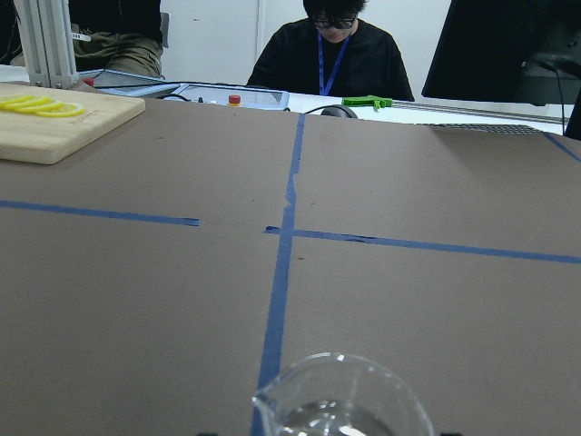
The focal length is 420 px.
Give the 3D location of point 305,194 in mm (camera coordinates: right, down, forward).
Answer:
(14, -21, 411)

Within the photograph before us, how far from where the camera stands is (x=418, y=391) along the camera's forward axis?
21.1 cm

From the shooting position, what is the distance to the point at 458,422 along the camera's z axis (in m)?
0.196

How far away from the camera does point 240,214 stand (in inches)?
14.25

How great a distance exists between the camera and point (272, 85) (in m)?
1.497

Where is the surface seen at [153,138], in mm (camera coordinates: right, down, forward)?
(-170, -96, 518)

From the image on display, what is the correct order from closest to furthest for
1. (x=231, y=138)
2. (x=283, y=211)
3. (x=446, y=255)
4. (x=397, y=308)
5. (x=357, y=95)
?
(x=397, y=308) → (x=446, y=255) → (x=283, y=211) → (x=231, y=138) → (x=357, y=95)

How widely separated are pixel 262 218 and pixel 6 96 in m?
0.416

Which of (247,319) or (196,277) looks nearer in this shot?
(247,319)

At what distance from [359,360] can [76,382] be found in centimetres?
14.1

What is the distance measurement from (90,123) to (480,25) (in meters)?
0.613

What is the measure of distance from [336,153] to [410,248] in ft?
0.742

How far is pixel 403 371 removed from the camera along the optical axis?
0.222 metres

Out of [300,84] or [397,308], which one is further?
[300,84]

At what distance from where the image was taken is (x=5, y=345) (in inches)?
8.36

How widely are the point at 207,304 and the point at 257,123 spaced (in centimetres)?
41.6

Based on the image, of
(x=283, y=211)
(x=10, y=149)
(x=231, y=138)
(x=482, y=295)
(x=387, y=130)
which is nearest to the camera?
(x=482, y=295)

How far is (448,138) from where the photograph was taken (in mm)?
643

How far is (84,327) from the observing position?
22.9cm

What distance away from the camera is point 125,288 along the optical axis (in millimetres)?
262

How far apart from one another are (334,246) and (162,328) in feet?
0.486

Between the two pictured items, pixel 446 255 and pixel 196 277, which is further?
pixel 446 255

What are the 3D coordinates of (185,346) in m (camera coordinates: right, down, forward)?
(-0.056, 0.069, 0.223)
